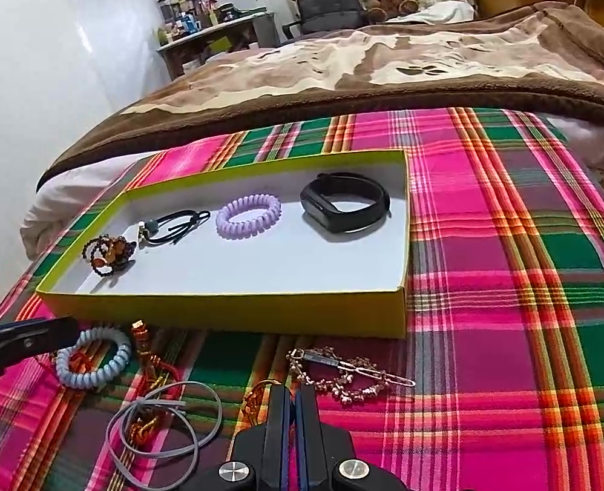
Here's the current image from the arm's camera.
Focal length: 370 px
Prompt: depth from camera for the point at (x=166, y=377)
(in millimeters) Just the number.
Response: 193

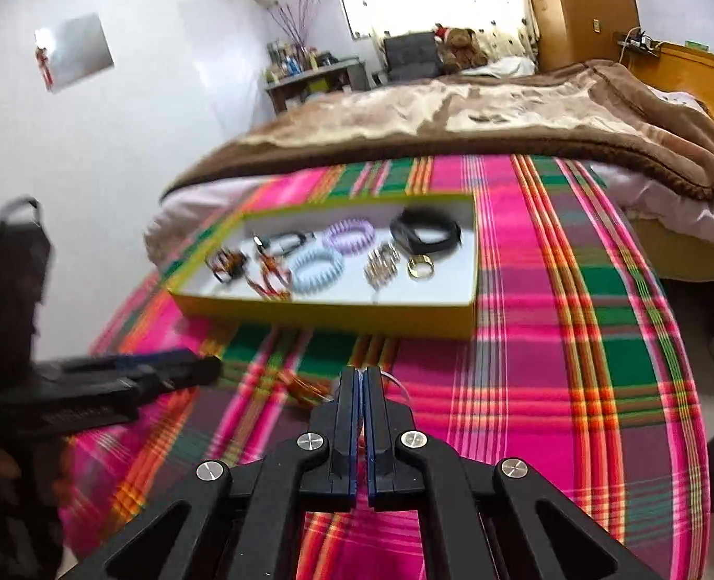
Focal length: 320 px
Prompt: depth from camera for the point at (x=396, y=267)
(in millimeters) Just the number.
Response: 271

